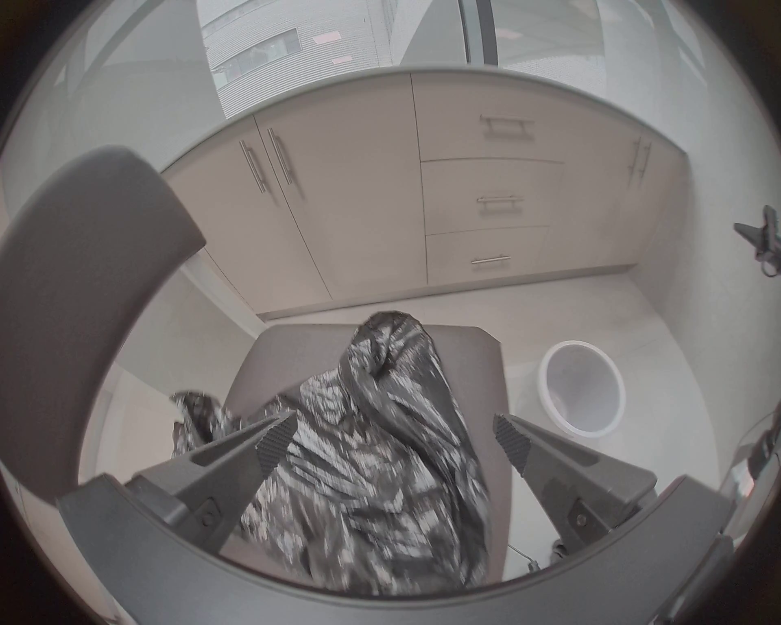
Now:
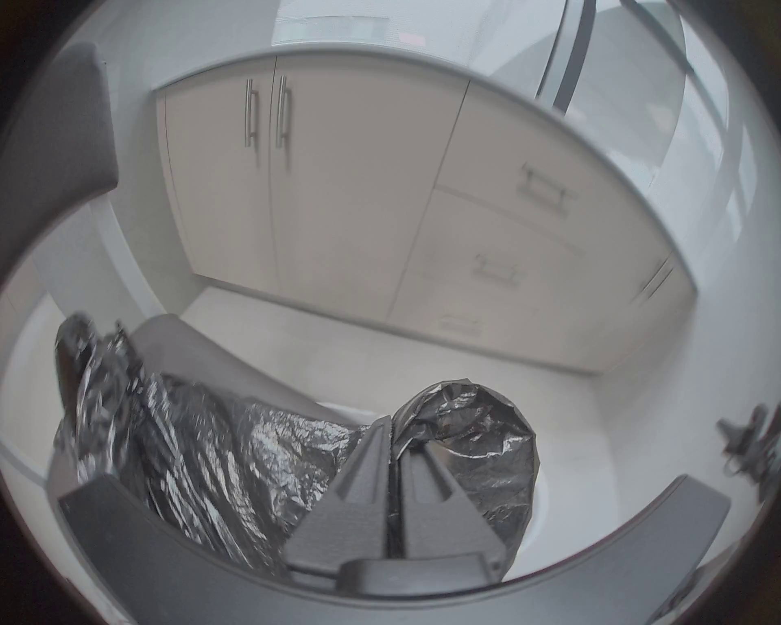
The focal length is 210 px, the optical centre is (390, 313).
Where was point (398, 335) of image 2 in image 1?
[441, 295]
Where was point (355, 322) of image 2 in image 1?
[401, 299]
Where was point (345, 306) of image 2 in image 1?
[389, 286]
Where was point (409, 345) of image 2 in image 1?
[454, 299]
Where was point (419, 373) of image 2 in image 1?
[472, 319]
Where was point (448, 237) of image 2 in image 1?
[449, 196]
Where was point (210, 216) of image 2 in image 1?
[251, 261]
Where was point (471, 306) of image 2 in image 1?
[491, 243]
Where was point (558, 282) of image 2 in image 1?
[554, 193]
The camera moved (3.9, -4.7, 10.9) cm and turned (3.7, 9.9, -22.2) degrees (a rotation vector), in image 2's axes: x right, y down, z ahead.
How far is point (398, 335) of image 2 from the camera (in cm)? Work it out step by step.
In image 1: (441, 295)
Lens distortion: small
Without the rotation = (441, 295) rotated by (-3.7, -9.9, 22.2) degrees = (405, 322)
Shift in y = 322 - 335 = -13 px
Pixels from centre = 322 - 313 = 9 px
Depth = (focal length * move down - pixels from centre * move ahead) / shift = (210 * (-4.7) - 9 * 10.9) / (-13) = (-987 - 98.1) / (-13) = -1085.1 / (-13) = 83.5 cm
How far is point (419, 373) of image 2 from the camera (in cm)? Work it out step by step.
In image 1: (472, 319)
Lens distortion: small
Without the rotation = (472, 319) rotated by (-3.7, -9.9, 22.2) degrees = (423, 354)
Shift in y = 354 - 373 = -19 px
Pixels from centre = 354 - 313 = 41 px
Depth = (focal length * move down - pixels from centre * move ahead) / shift = (210 * (-4.7) - 41 * 10.9) / (-19) = (-987 - 446.9) / (-19) = -1433.9 / (-19) = 75.5 cm
